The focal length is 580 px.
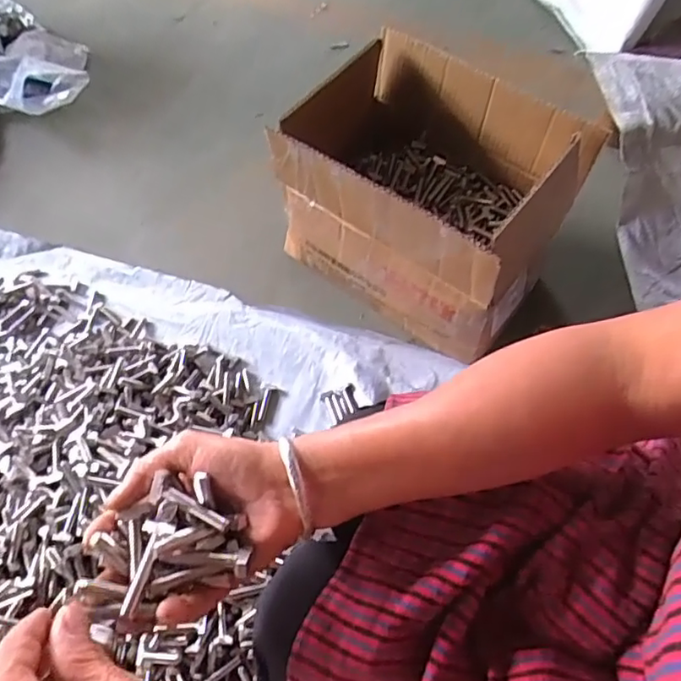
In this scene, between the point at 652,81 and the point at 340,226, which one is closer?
the point at 340,226

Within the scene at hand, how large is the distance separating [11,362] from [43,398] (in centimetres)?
11.7

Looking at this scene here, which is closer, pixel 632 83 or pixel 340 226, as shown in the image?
pixel 340 226

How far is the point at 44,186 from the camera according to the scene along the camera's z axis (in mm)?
1059

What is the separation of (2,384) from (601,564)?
0.80 meters

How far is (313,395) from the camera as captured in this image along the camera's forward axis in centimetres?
83.4

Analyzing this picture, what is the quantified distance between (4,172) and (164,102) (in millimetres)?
332

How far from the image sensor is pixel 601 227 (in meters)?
0.90

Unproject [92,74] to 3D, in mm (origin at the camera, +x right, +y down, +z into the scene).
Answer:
(-483, -518, 1137)

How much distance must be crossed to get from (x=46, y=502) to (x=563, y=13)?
4.083ft

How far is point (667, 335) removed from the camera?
327 mm

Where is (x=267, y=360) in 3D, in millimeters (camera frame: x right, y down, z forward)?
(-108, 29, 859)

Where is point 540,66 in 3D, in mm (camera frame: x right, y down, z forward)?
(384, -526, 1120)

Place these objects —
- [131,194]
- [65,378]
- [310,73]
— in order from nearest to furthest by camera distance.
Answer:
[65,378] < [131,194] < [310,73]

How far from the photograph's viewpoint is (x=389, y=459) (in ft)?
1.14

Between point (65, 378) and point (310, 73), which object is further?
point (310, 73)

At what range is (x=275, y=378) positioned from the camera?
0.85 m

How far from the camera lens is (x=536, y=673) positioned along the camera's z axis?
1.159 ft

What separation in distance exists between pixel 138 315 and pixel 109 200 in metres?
0.27

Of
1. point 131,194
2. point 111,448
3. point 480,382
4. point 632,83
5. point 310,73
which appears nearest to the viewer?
point 480,382

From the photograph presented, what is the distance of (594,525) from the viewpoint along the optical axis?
368mm

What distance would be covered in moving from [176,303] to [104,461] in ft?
0.97

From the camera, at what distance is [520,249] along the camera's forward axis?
2.211ft
